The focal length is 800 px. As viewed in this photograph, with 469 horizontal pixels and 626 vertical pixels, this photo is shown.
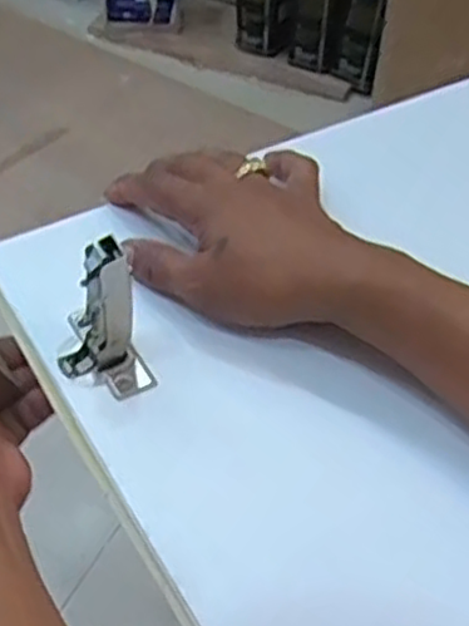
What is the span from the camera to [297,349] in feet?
1.402

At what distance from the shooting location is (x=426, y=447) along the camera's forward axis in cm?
39.4

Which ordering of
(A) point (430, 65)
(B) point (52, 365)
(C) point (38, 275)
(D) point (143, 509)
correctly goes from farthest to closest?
1. (A) point (430, 65)
2. (C) point (38, 275)
3. (B) point (52, 365)
4. (D) point (143, 509)

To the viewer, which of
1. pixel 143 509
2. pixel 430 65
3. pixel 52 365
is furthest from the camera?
pixel 430 65

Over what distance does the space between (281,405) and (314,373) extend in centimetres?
2.7

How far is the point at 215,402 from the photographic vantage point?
40.5cm

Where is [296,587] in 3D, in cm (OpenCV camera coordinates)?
(2.8, 12.3, 34.3)

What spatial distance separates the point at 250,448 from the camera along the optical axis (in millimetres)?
387

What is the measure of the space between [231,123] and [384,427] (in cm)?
122.6

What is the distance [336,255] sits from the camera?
402 mm

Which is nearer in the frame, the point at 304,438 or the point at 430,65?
the point at 304,438

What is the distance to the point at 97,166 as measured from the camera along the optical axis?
1408mm

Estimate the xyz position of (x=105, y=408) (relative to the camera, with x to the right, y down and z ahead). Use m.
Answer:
(-0.064, 0.049, 0.400)

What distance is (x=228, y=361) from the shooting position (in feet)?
1.384

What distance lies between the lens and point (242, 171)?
0.481 meters

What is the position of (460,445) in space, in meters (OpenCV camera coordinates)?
(0.114, 0.067, 0.394)

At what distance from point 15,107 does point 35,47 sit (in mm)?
114

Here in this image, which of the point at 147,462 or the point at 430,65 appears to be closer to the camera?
the point at 147,462

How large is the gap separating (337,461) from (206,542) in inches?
3.12

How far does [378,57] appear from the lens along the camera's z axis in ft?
5.107

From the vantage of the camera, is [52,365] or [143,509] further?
[52,365]

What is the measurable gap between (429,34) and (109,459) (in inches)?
50.47

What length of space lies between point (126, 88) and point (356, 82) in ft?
1.419
